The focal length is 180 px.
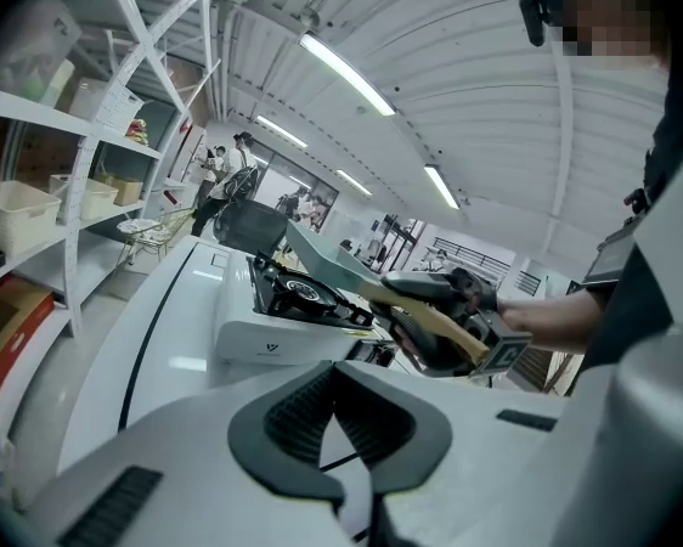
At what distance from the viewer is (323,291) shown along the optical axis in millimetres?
353

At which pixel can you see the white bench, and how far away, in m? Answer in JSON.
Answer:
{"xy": [176, 331], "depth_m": 0.184}

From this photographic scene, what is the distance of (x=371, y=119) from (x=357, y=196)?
7.987ft

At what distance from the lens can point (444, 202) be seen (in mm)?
3689

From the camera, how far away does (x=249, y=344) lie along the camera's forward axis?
7.23 inches

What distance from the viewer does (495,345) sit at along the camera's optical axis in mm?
148

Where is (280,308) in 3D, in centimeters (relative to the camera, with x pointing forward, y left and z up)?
(23.4, 8.2, -4.6)

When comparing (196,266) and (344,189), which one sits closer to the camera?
(196,266)

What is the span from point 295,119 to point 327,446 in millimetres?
4293

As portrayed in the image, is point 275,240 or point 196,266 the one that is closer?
point 196,266

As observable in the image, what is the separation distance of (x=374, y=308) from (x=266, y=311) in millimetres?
130

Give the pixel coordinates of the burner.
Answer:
[298,292]

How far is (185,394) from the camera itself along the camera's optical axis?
0.405ft

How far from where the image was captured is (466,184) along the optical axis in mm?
2627

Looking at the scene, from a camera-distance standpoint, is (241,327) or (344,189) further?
(344,189)

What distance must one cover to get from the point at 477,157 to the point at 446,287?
2.899m

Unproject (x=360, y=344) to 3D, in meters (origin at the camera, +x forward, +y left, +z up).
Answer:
(0.278, -0.030, -0.113)

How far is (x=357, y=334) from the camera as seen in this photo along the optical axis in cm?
28.0

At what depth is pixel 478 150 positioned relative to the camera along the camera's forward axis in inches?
70.72
